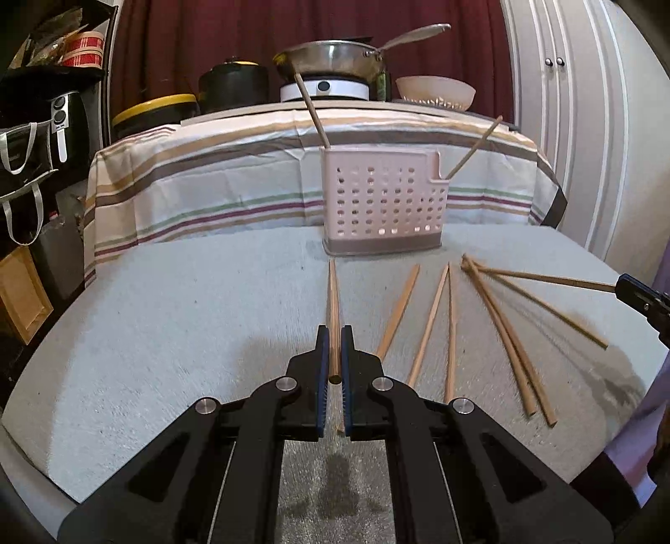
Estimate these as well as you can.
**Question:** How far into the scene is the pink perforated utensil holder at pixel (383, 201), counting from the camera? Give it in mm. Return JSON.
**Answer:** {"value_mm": 332}

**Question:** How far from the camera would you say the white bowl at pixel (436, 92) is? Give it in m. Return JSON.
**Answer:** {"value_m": 0.501}

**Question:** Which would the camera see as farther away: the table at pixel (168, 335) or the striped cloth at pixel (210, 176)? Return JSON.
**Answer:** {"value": "striped cloth"}

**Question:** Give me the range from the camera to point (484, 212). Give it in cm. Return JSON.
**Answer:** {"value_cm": 56.8}

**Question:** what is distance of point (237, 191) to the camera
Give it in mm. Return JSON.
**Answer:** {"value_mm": 505}

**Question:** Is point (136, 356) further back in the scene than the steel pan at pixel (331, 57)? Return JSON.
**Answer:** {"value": false}

